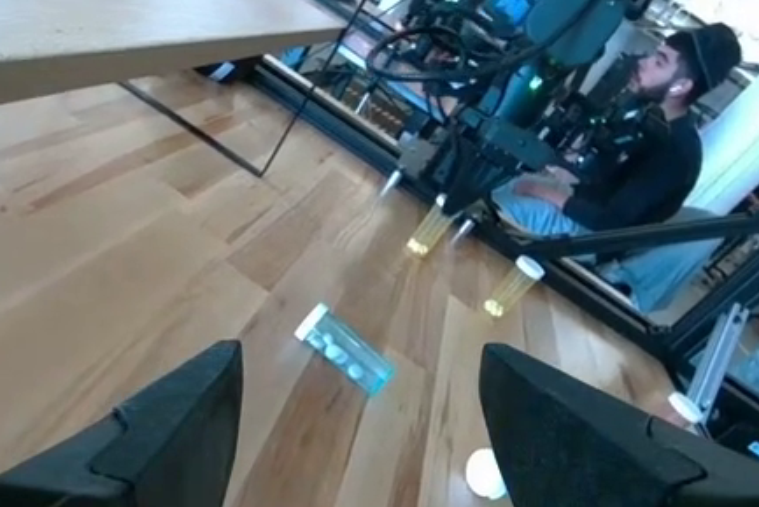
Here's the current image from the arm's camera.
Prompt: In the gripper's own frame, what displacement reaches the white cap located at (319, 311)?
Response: In the end effector's own frame, reaching the white cap located at (319, 311) takes a move of 1.2 cm to the left, 9.0 cm down and 23.2 cm forward.

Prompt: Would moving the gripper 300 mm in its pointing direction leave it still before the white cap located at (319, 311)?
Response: no

